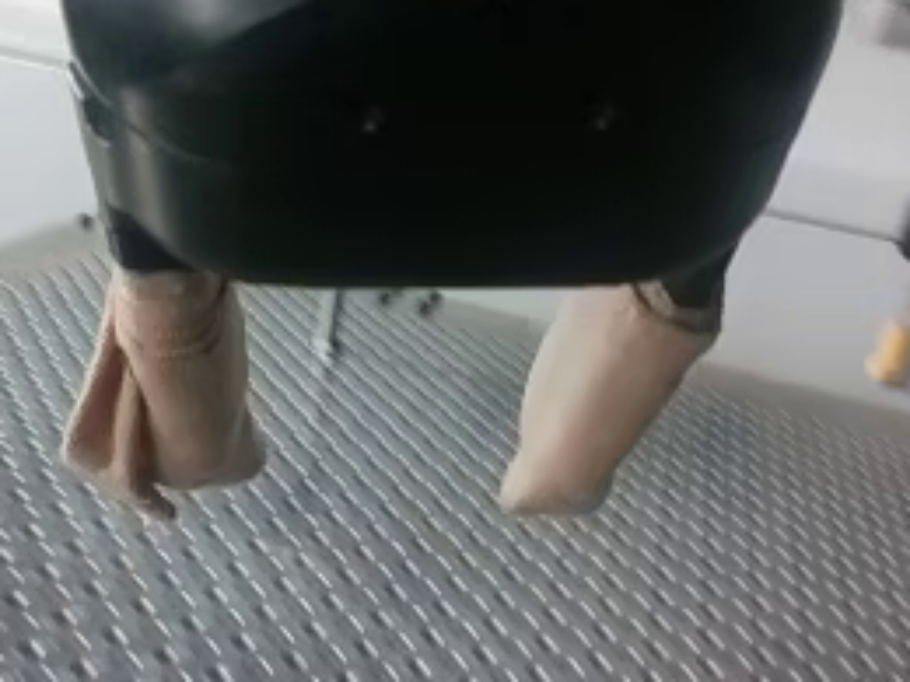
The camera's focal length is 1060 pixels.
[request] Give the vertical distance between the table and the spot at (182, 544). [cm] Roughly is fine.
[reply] Its height is 0 centimetres.
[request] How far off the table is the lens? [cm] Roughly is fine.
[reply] The camera is at 24 centimetres.
